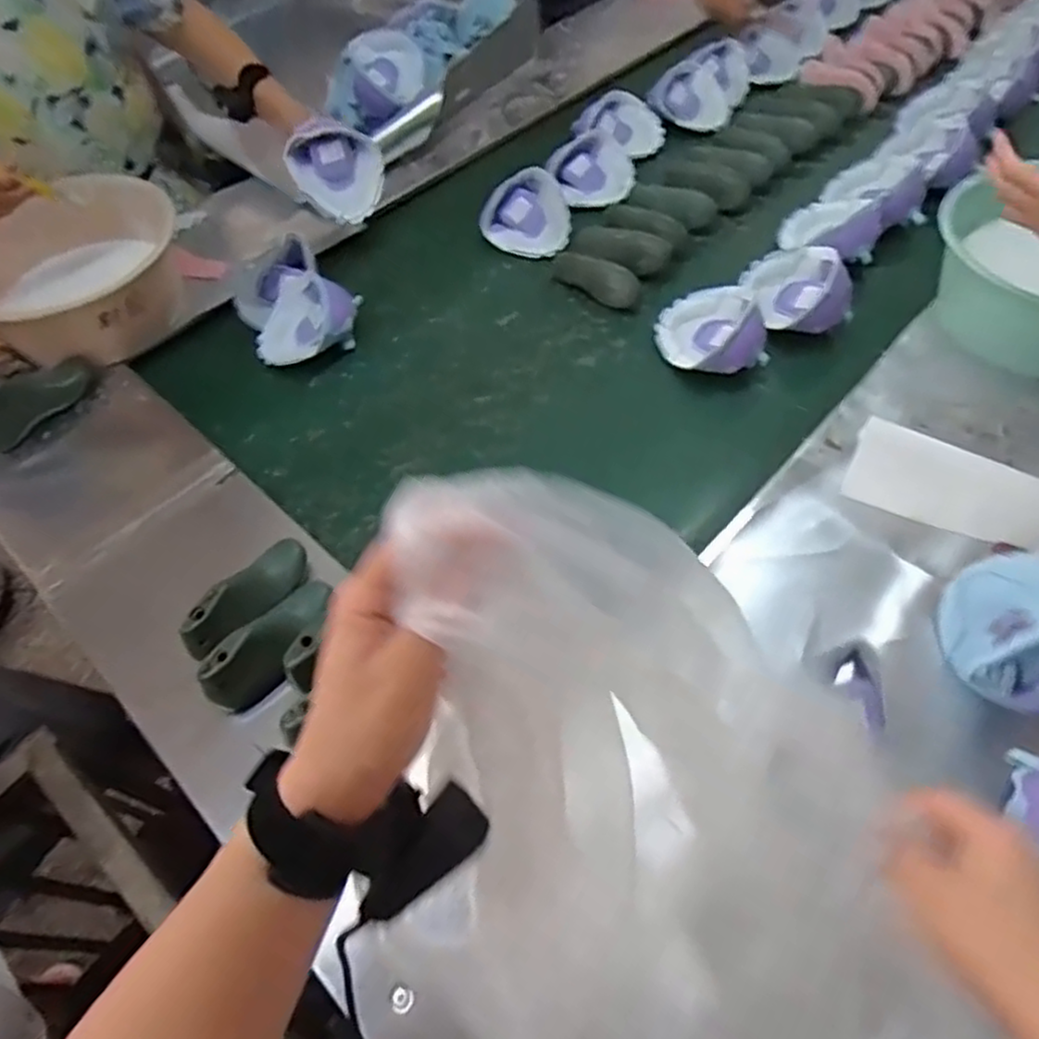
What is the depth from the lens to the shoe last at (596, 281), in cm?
101.8
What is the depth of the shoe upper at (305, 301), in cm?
98.4
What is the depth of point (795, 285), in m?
0.918
